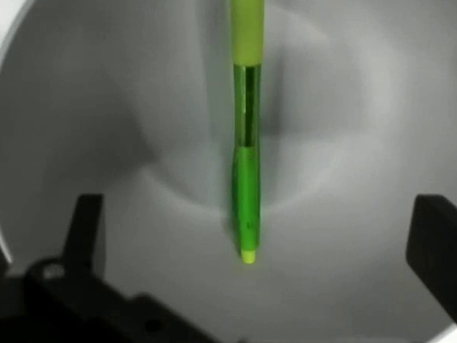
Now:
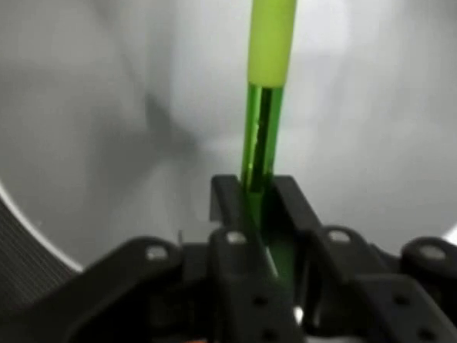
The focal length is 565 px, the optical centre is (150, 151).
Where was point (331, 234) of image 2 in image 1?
on the gripper
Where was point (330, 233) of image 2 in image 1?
on the gripper
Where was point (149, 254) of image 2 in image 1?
on the gripper
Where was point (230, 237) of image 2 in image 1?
on the gripper
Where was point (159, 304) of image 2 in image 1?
on the gripper
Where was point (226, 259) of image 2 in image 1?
on the gripper
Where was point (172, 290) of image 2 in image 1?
on the gripper
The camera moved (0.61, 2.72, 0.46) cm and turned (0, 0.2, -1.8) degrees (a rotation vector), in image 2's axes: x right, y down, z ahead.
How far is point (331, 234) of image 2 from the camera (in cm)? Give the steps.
Match in image 1: it moves with the camera, so can't triangulate
Depth ≈ 12.9 cm
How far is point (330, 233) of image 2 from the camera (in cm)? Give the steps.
Match in image 1: it moves with the camera, so can't triangulate
Depth ≈ 12.9 cm
